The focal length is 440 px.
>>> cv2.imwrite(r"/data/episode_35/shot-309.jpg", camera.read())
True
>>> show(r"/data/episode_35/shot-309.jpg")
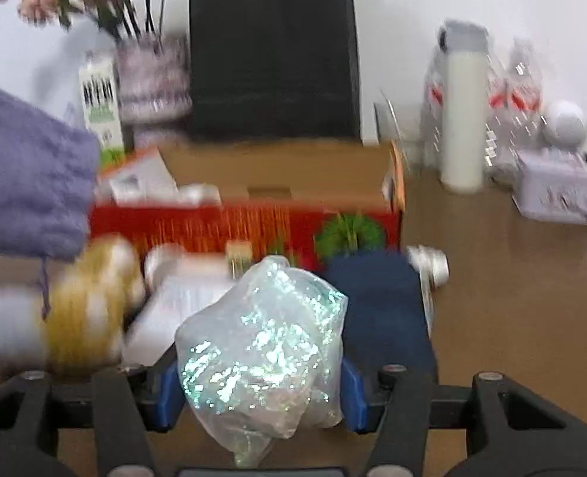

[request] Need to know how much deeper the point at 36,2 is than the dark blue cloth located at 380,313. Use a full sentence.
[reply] The front-to-back separation from the dark blue cloth located at 380,313 back to the point at 36,2 is 252 mm.
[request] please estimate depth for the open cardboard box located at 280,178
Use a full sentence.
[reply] The distance between the lens and the open cardboard box located at 280,178 is 569 mm.
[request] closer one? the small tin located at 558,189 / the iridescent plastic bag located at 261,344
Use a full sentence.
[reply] Weighing the small tin located at 558,189 against the iridescent plastic bag located at 261,344 for camera distance, the nearer is the iridescent plastic bag.
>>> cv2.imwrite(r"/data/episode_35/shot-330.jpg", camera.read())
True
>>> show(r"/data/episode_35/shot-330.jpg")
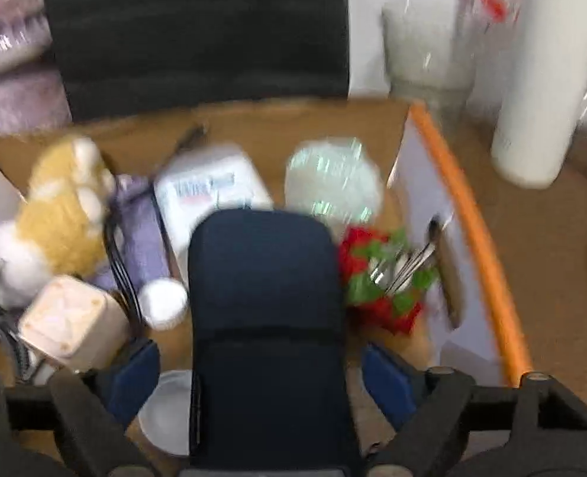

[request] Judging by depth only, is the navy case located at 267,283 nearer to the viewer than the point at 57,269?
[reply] Yes
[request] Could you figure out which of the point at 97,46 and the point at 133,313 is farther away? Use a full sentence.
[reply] Depth comparison of the point at 97,46 and the point at 133,313: the farther is the point at 97,46.
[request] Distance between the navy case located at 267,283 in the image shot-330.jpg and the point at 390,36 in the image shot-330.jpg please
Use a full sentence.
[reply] The distance of the navy case located at 267,283 in the image shot-330.jpg from the point at 390,36 in the image shot-330.jpg is about 239 mm.
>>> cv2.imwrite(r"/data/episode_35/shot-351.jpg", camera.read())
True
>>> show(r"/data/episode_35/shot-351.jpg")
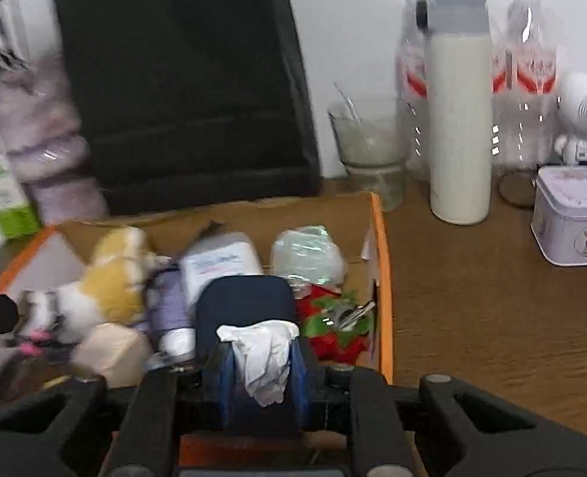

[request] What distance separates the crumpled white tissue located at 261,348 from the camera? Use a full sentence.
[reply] The distance between the lens and the crumpled white tissue located at 261,348 is 132 mm.
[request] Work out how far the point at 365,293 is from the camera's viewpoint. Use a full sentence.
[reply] The camera sees the point at 365,293 at a depth of 356 mm.
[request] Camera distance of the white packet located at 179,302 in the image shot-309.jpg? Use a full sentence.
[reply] The image puts the white packet located at 179,302 in the image shot-309.jpg at a depth of 267 mm.
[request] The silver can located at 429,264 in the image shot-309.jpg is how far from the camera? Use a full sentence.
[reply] In camera coordinates, the silver can located at 429,264 in the image shot-309.jpg has a depth of 342 mm.
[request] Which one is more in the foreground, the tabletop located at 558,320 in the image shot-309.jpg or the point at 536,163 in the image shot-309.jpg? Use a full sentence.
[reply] Out of the tabletop located at 558,320 in the image shot-309.jpg and the point at 536,163 in the image shot-309.jpg, closest to the camera is the tabletop located at 558,320 in the image shot-309.jpg.
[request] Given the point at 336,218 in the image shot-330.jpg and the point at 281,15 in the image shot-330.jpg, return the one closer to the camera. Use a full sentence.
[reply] Out of the point at 336,218 in the image shot-330.jpg and the point at 281,15 in the image shot-330.jpg, closest to the camera is the point at 336,218 in the image shot-330.jpg.
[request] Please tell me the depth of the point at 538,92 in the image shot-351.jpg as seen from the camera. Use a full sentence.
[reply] The point at 538,92 in the image shot-351.jpg is at a depth of 420 mm.
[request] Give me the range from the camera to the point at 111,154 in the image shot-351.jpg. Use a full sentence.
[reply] The range from the camera to the point at 111,154 in the image shot-351.jpg is 464 mm.
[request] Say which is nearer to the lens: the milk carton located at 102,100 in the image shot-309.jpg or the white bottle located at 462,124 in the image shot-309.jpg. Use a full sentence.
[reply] Of the milk carton located at 102,100 in the image shot-309.jpg and the white bottle located at 462,124 in the image shot-309.jpg, the shallower in depth is the white bottle.
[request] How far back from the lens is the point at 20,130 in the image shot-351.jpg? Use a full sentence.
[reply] The point at 20,130 in the image shot-351.jpg sits 440 mm from the camera.
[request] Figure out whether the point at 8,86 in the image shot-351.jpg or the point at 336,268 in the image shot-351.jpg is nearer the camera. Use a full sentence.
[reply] Of the point at 8,86 in the image shot-351.jpg and the point at 336,268 in the image shot-351.jpg, the one nearer the lens is the point at 336,268 in the image shot-351.jpg.
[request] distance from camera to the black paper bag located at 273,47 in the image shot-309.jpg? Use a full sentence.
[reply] The range from the camera to the black paper bag located at 273,47 in the image shot-309.jpg is 592 mm.
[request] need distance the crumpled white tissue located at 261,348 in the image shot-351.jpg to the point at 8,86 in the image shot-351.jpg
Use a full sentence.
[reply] The crumpled white tissue located at 261,348 in the image shot-351.jpg and the point at 8,86 in the image shot-351.jpg sit about 472 mm from each other.
